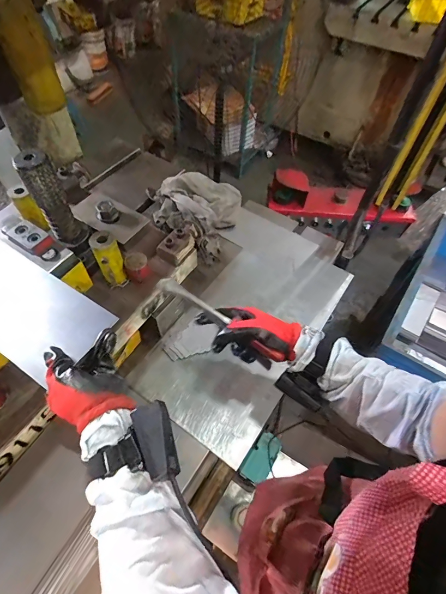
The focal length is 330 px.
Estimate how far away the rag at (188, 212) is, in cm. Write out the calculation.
Opposite edges: (148, 188), (233, 228)
Physical size ≈ 24.1 cm
Size in the image = √((233 − 148)² + (228 − 188)²) = 94 px
Depth = focal length × physical size ÷ size in the image = 330 × 24.1 ÷ 94 = 84.6 cm
